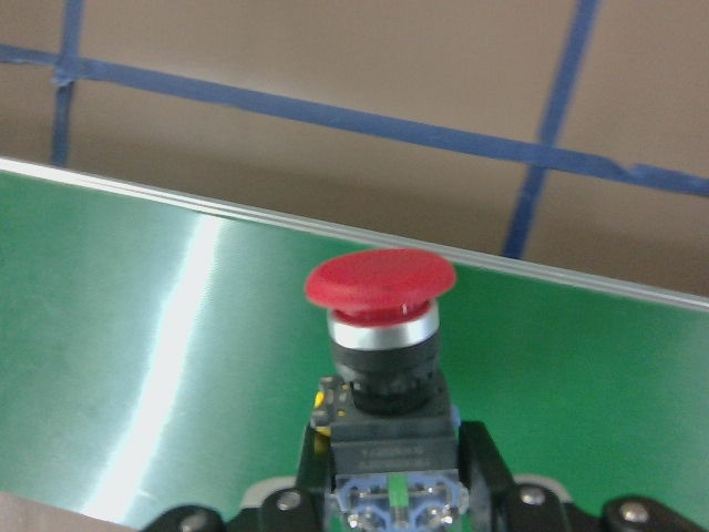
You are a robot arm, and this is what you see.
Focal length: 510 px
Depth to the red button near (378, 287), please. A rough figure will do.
13 cm
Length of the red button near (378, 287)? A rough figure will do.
4 cm
